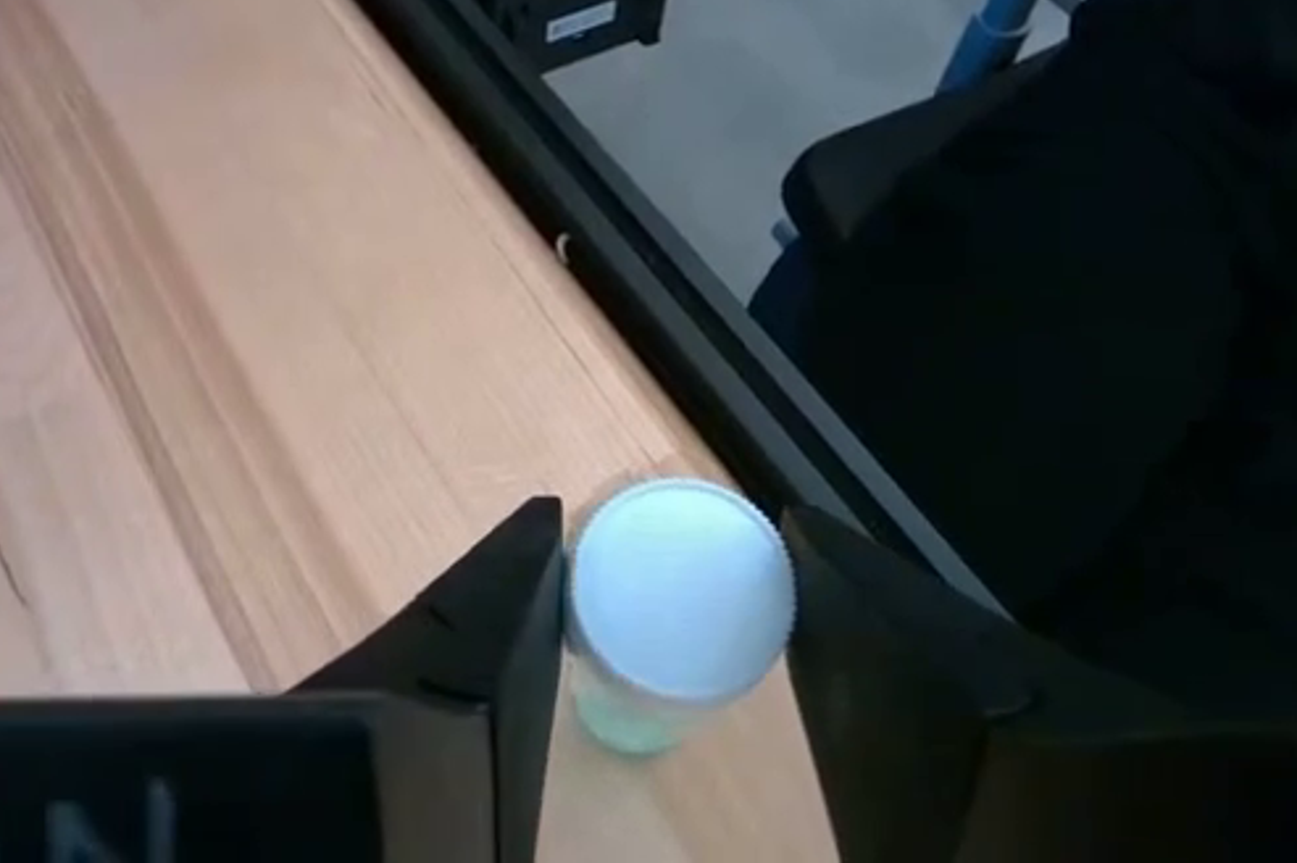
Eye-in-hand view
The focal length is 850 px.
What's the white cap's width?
2.5 cm, roughly.
